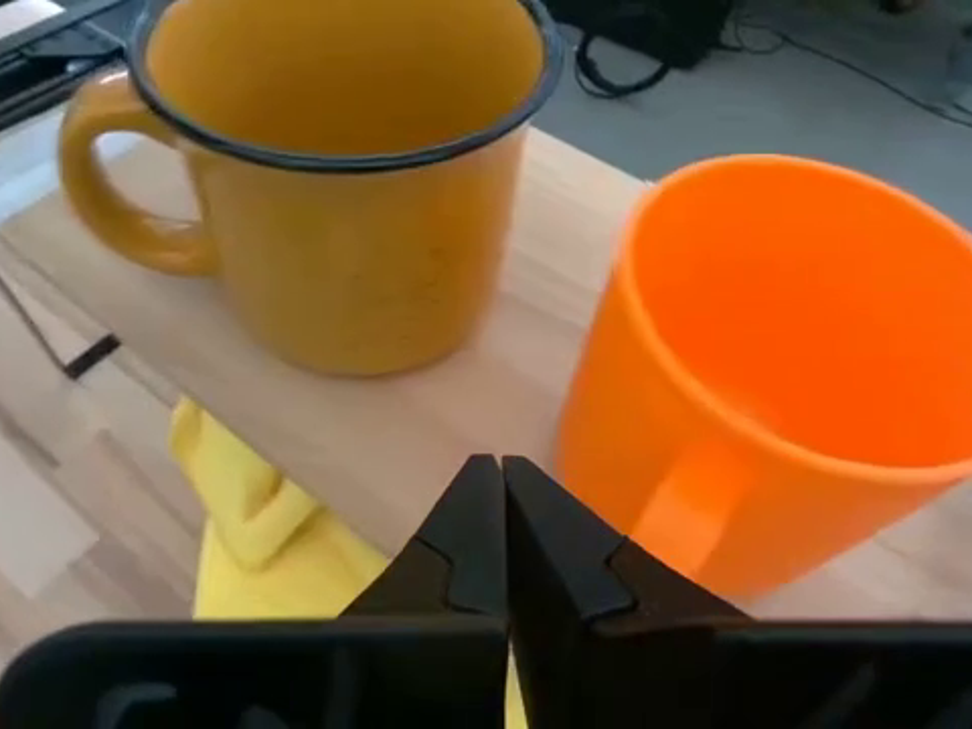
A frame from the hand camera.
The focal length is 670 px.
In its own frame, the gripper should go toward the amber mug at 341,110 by 1.9 inches to the left and 2.3 inches up.
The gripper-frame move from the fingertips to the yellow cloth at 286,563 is 3.4 inches to the left, 5.3 inches down and 6.3 inches forward.
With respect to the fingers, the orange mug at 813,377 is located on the right.
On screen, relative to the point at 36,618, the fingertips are higher.
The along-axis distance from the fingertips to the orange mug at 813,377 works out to 3.2 inches.
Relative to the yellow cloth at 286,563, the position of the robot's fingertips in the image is higher.
